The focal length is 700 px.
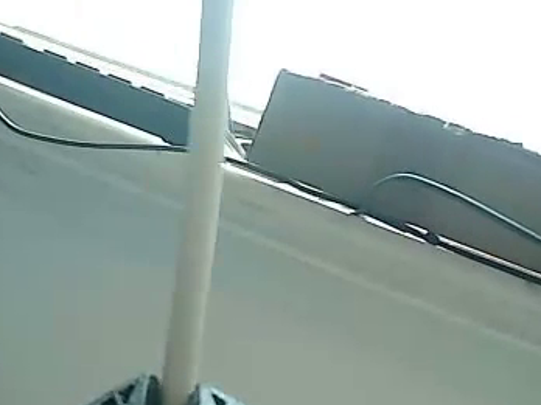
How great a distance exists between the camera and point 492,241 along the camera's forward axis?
0.330 m

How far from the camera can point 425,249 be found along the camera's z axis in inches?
13.00

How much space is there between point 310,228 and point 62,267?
149 millimetres

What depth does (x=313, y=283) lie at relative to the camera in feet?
1.190

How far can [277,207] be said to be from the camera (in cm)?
34.6

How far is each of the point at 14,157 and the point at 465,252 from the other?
0.825 ft

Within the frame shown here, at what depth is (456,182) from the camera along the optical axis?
333 millimetres

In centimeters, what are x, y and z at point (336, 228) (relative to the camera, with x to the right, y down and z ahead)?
(3.2, 1.3, 34.0)

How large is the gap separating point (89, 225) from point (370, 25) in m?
0.436

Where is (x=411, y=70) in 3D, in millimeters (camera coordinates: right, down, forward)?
(140, -131, 731)

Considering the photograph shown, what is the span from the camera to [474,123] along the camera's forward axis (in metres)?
0.728

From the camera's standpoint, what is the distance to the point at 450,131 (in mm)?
333

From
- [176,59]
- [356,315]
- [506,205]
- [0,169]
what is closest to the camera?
[506,205]

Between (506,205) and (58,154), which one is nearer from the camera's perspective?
(506,205)

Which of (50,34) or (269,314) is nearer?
(269,314)

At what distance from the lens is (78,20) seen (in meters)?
0.840

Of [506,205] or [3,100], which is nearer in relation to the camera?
[506,205]

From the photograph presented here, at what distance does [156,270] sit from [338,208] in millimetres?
110

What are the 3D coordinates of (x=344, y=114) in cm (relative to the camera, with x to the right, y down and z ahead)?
(3.5, -4.2, 34.7)

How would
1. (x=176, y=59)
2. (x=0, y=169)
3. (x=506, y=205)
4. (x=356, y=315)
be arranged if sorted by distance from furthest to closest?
(x=176, y=59) > (x=0, y=169) > (x=356, y=315) > (x=506, y=205)

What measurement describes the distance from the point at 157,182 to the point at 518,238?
0.177m

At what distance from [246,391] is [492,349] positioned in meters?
0.127

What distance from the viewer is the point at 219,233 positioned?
1.222 feet
